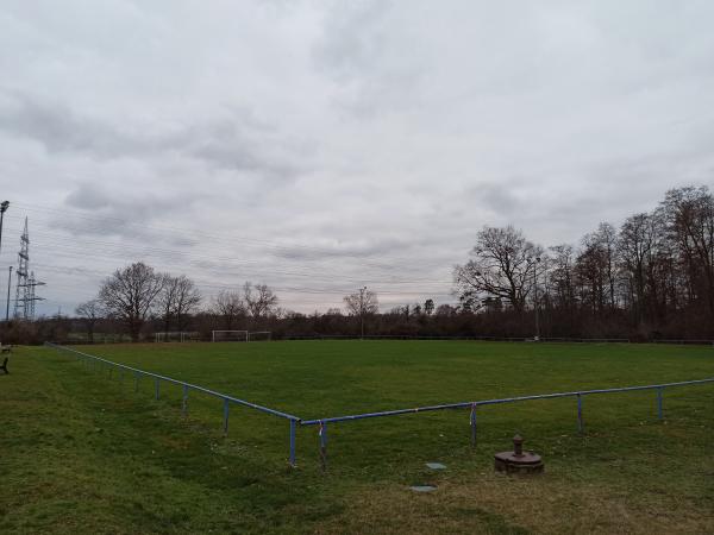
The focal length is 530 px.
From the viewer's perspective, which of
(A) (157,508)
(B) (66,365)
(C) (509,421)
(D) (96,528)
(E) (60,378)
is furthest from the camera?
(B) (66,365)

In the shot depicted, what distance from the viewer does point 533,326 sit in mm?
72938

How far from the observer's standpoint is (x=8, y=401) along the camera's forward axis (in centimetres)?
1493

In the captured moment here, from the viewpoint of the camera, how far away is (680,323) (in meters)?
55.7

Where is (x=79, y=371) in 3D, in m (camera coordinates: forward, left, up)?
(26.91, 14.06, -5.27)

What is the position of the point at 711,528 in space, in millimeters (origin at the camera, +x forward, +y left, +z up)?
(6023, -4009, -2958)

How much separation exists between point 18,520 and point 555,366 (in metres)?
27.8

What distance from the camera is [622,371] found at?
25.9 meters

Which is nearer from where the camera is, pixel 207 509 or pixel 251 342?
pixel 207 509

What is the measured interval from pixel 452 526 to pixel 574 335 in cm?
6845

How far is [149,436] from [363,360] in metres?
22.9

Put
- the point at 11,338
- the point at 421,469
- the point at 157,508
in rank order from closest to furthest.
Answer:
1. the point at 157,508
2. the point at 421,469
3. the point at 11,338

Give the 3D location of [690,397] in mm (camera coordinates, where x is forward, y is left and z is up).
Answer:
(17031, -10688, -4172)

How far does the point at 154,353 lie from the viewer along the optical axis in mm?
44875

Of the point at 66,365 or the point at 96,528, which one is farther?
the point at 66,365

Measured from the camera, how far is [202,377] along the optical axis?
77.4 ft

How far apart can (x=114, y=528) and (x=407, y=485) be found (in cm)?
405

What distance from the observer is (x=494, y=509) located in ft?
21.9

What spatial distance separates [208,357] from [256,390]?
20.2 m

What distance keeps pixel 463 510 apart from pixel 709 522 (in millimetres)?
2825

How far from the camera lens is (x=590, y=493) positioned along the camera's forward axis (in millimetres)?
7387

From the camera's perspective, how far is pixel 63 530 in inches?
219
